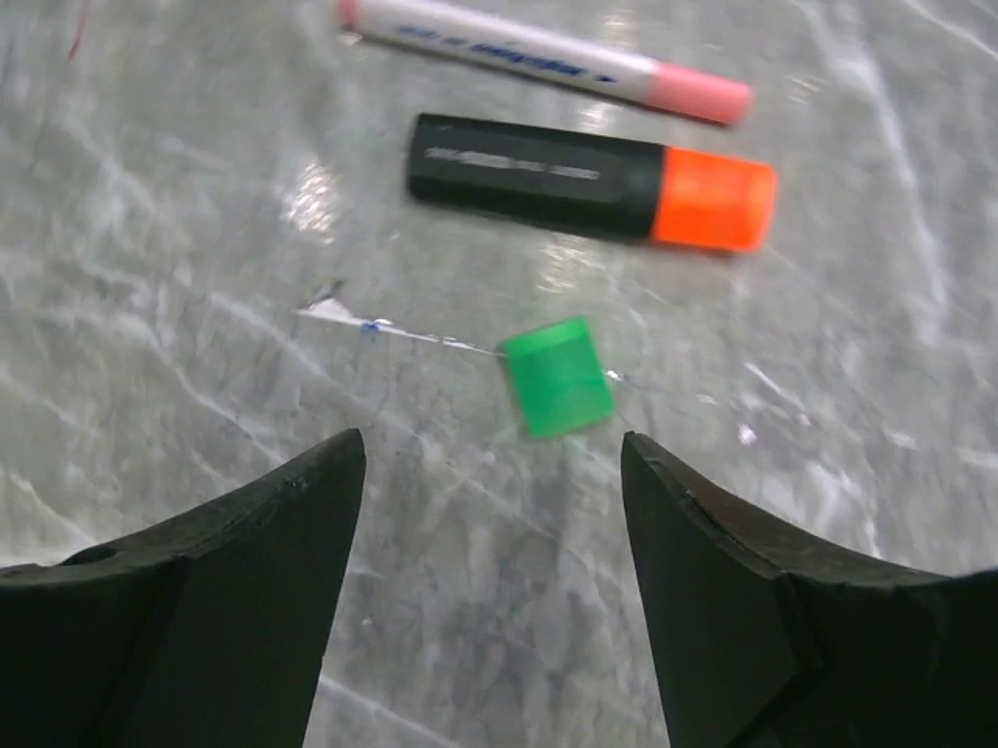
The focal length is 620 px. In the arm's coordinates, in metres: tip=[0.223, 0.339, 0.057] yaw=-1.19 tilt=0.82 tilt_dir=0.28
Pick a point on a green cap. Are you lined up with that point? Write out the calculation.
Green cap: pixel (563, 393)
Where the gripper would land if lowered straight down: (480, 422)
Error right in the picture ≈ 0.023 m
Error up in the picture ≈ 0.010 m
Picture right, in the arm's axes = (cos(yaw), sin(yaw)) = (cos(-1.19), sin(-1.19)) = (0.372, -0.928)
Picture up, in the arm's axes = (-sin(yaw), cos(yaw)) = (0.928, 0.372)
Move = error right × picture right + error up × picture up = 0.023 × (0.372, -0.928) + 0.010 × (0.928, 0.372) = (0.018, -0.018) m
Target = tip + move = (0.223, 0.339) + (0.018, -0.018) = (0.241, 0.321) m
Length of the move = √(0.018² + (-0.018)²) = 0.025 m
Lined up (within 0.02 m)? 0.025 ≥ 0.02, so no
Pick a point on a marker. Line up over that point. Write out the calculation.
Marker: pixel (538, 50)
Where the gripper would land if lowered straight down: (480, 422)
Error right in the picture ≈ 0.017 m
Error up in the picture ≈ 0.110 m
Picture right, in the arm's axes = (cos(yaw), sin(yaw)) = (cos(-1.19), sin(-1.19)) = (0.372, -0.928)
Picture up, in the arm's axes = (-sin(yaw), cos(yaw)) = (0.928, 0.372)
Move = error right × picture right + error up × picture up = 0.017 × (0.372, -0.928) + 0.110 × (0.928, 0.372) = (0.108, 0.025) m
Target = tip + move = (0.223, 0.339) + (0.108, 0.025) = (0.331, 0.364) m
Length of the move = √(0.108² + 0.025²) = 0.111 m
Lined up to begin with (within 0.02 m)? 0.111 ≥ 0.02, so no
